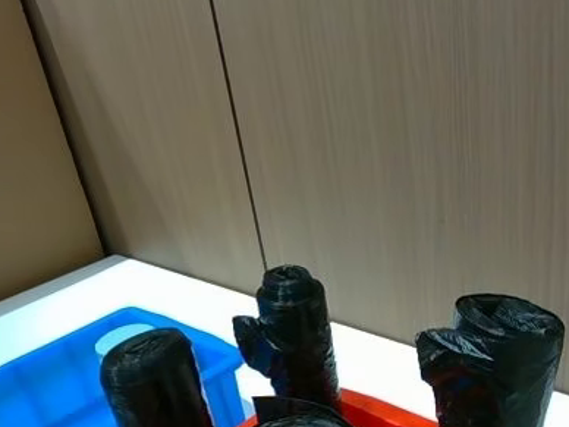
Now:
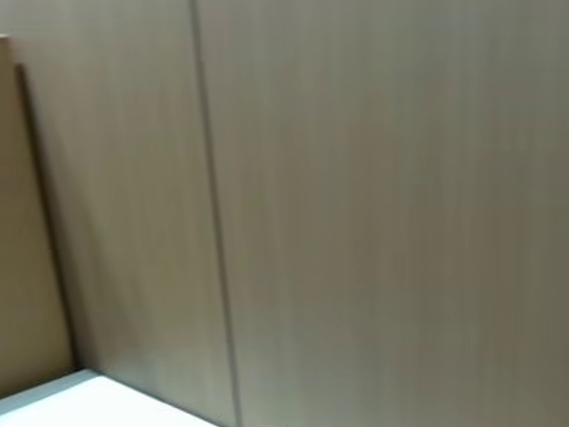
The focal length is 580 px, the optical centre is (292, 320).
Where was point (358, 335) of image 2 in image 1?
[387, 165]
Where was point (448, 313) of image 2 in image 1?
[489, 118]
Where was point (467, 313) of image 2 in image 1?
[512, 113]
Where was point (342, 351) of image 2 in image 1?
[370, 188]
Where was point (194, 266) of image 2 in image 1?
[205, 118]
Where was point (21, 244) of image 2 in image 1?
[30, 125]
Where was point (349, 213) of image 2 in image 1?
[367, 13]
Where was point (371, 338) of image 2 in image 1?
[402, 166]
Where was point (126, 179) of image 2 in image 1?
[124, 30]
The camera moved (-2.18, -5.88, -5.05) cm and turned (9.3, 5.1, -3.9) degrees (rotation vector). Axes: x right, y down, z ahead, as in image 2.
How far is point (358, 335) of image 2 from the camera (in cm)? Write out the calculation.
In image 1: (387, 165)
Lens distortion: small
With the camera's turn undone = (387, 165) rotated by (-9.3, -5.1, 3.9) degrees = (339, 268)
Parallax in y = 268 - 335 = -67 px
Pixels from centre = 268 - 320 = -52 px
Depth = (focal length * move down - pixels from centre * move ahead) / parallax = (580 * (-5.88) - (-52) * (-5.05)) / (-67) = (-3410.4 - 262.6) / (-67) = -3673 / (-67) = 54.8 cm
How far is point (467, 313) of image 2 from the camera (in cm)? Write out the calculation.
In image 1: (512, 113)
Lens distortion: small
With the camera's turn undone = (512, 113) rotated by (-9.3, -5.1, 3.9) degrees = (457, 231)
Parallax in y = 231 - 313 = -82 px
Pixels from centre = 231 - 320 = -89 px
Depth = (focal length * move down - pixels from centre * move ahead) / parallax = (580 * (-5.88) - (-89) * (-5.05)) / (-82) = (-3410.4 - 449.45) / (-82) = -3859.85 / (-82) = 47.1 cm
